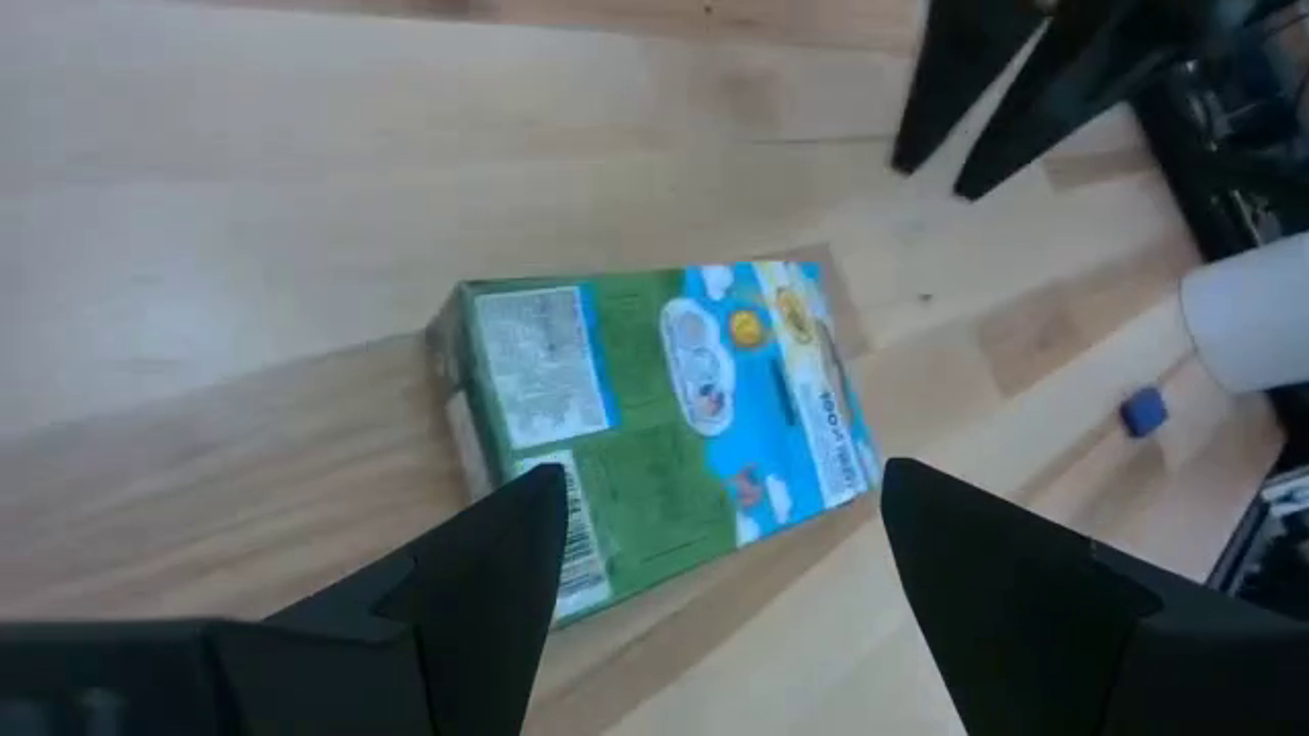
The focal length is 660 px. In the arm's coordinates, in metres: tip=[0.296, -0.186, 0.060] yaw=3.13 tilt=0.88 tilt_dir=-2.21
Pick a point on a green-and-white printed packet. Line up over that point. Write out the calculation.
Green-and-white printed packet: pixel (655, 418)
Where the gripper would land: (610, 511)
Error right in the picture ≈ 0.011 m
Error up in the picture ≈ 0.021 m
Picture right, in the arm's axes = (cos(yaw), sin(yaw)) = (cos(3.13), sin(3.13)) = (-1.000, 0.012)
Picture up, in the arm's axes = (-sin(yaw), cos(yaw)) = (-0.012, -1.000)
Move = error right * picture right + error up * picture up = 0.011 * (-1.000, 0.012) + 0.021 * (-0.012, -1.000) = (-0.011, -0.021) m
Target = tip + move = (0.296, -0.186) + (-0.011, -0.021) = (0.285, -0.207) m
Distance to move = sqrt((-0.011)^2 + (-0.021)^2) = 0.024 m
Lined up before the move (within 0.02 m)? 0.024 >= 0.02, so no
